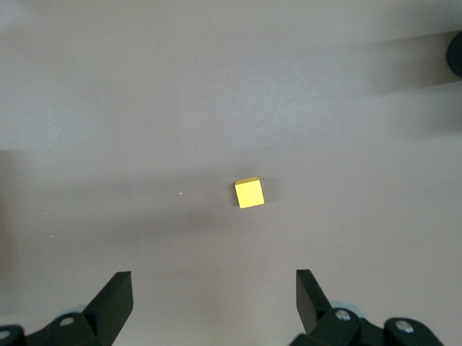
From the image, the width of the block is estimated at 5.3 cm.
